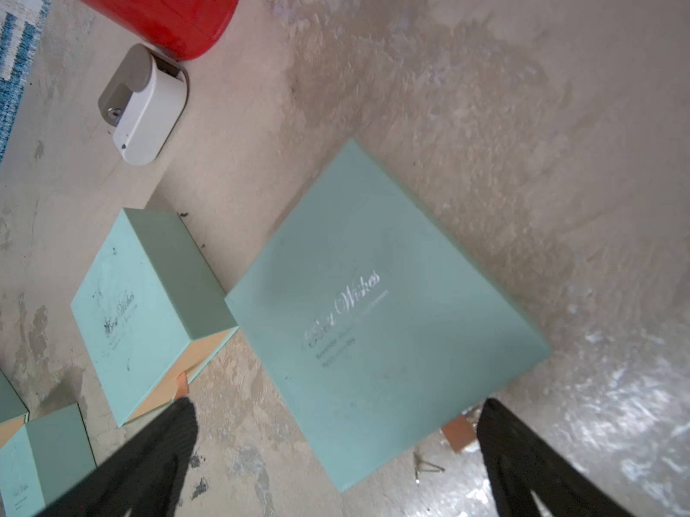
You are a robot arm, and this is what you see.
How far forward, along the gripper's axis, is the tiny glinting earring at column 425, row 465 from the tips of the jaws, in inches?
roughly 0.7 in
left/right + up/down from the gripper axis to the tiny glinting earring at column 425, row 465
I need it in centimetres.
right: 4.1 cm; down: 5.6 cm
